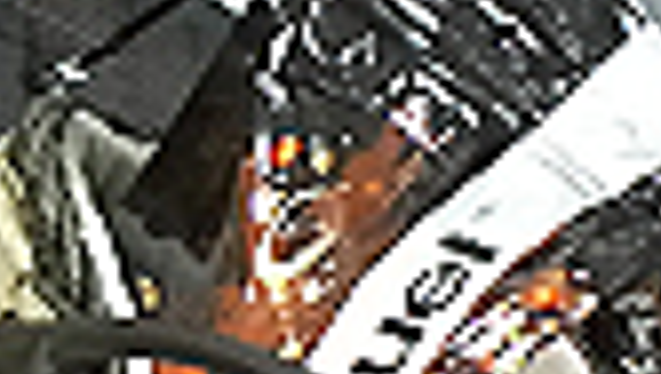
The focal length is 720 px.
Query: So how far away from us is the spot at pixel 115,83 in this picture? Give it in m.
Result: around 1.59 m
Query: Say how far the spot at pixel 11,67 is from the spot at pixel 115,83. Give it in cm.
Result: around 27 cm
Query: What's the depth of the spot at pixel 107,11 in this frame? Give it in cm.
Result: around 165 cm
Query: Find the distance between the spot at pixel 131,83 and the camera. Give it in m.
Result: around 1.63 m
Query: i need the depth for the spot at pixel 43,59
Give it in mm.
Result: around 1428 mm
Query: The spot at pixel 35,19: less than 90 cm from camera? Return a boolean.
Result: false
